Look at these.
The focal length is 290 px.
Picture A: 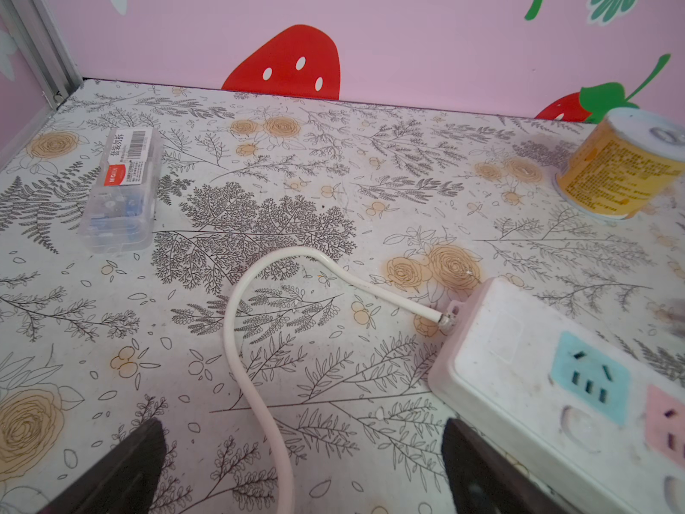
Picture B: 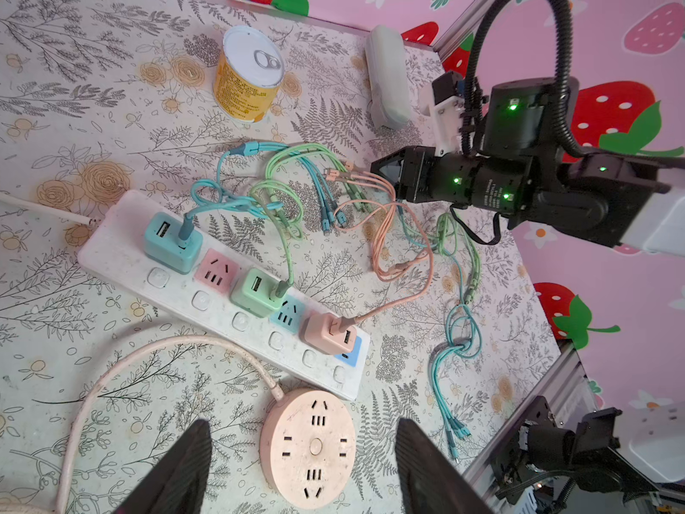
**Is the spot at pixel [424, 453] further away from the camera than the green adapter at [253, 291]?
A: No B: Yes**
A

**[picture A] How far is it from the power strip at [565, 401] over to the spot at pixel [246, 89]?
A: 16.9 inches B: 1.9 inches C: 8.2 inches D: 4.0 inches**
A

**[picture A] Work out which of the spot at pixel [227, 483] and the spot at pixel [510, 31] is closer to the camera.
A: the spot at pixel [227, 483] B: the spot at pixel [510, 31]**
A

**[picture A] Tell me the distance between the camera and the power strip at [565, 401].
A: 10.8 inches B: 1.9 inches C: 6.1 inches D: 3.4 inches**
C

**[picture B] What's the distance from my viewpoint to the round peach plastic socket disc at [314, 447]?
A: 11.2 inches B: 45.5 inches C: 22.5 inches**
A

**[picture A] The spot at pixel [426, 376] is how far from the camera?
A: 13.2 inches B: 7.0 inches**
B

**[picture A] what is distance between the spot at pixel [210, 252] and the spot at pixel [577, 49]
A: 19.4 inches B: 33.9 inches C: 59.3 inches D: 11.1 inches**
A

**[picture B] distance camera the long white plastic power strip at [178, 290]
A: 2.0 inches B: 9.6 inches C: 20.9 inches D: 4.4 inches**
B

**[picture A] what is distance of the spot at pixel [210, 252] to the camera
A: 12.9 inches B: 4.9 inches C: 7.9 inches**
C

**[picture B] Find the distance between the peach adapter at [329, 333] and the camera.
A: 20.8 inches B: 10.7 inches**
B

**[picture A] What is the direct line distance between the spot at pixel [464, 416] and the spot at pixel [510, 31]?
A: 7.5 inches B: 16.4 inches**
B

